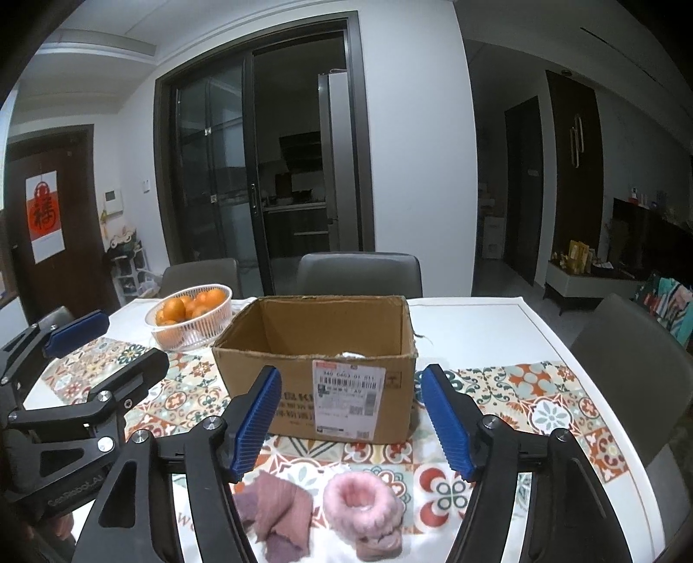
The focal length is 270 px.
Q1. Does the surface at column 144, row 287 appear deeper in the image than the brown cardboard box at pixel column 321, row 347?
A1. yes

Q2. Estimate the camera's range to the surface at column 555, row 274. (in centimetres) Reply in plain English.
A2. From the lens, the surface at column 555, row 274 is about 190.1 centimetres away.

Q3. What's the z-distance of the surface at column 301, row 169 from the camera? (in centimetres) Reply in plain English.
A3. Relative to the camera, the surface at column 301, row 169 sits at a depth of 331.7 centimetres.

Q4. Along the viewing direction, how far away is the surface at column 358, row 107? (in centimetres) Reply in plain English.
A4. The estimated depth of the surface at column 358, row 107 from the camera is 117.9 centimetres.

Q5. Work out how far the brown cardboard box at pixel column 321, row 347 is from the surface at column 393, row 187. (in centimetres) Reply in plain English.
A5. Between the brown cardboard box at pixel column 321, row 347 and the surface at column 393, row 187, the distance is 117.3 centimetres.

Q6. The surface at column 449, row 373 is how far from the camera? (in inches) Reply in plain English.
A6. The camera sees the surface at column 449, row 373 at a depth of 17.1 inches.

